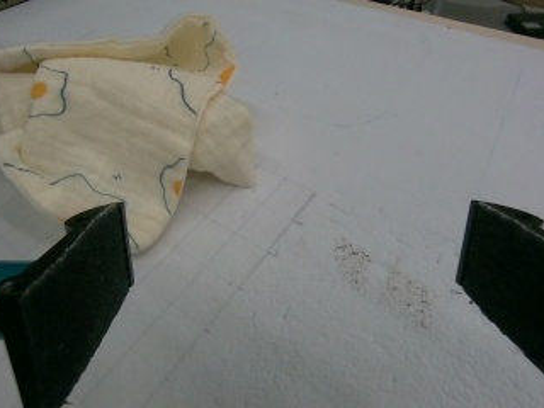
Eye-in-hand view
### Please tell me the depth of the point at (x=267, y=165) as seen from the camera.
0.222 m, roughly.

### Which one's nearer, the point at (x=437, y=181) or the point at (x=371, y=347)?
Pretty sure it's the point at (x=371, y=347).

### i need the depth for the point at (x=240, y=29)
Roughly 0.346 m from the viewpoint.

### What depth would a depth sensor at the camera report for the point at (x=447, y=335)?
The depth is 0.156 m.

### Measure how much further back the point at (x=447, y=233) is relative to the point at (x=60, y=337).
About 0.128 m.

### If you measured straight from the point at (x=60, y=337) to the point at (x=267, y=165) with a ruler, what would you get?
I get 0.169 m.

